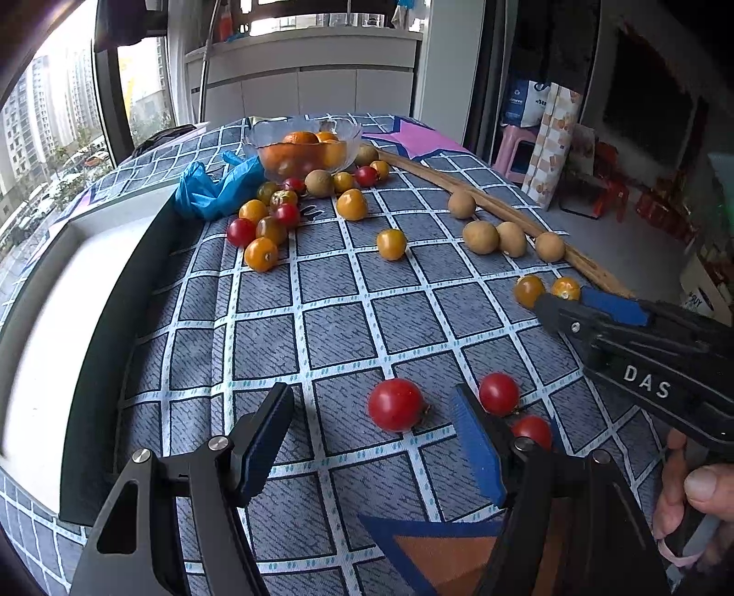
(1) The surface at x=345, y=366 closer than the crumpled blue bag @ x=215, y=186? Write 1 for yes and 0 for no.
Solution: 1
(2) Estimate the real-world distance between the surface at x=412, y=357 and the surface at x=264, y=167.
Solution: 21.2 centimeters
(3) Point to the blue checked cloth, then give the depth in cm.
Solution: x=321, y=312, 15.6 centimeters
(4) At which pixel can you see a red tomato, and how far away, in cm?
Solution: x=395, y=405, 10.7 centimeters
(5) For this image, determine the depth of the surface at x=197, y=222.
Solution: 21.3 centimeters
